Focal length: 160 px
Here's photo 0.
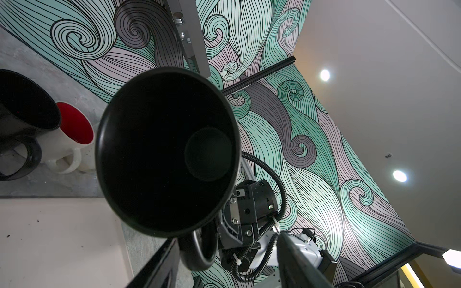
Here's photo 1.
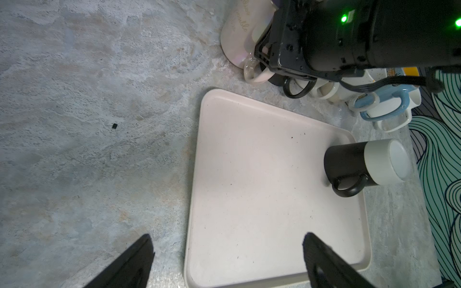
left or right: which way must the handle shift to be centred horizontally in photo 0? Right.
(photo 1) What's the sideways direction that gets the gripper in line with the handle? Right.
